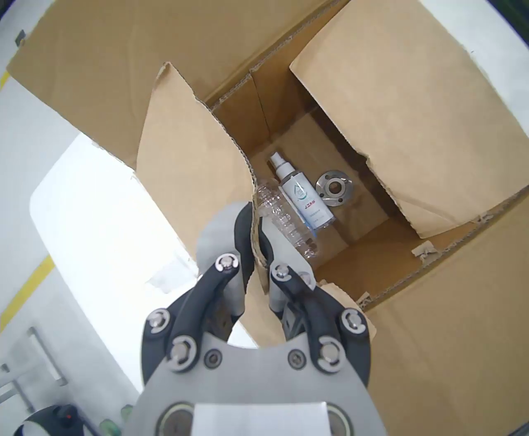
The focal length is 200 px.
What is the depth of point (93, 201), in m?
0.408
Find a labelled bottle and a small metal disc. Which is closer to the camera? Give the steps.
Labelled bottle: pixel (294, 183), depth: about 25.7 cm
Small metal disc: pixel (335, 185), depth: about 29.1 cm
Comparison: 25.7 < 29.1
Closer: labelled bottle
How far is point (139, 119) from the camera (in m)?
0.180
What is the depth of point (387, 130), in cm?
17.3
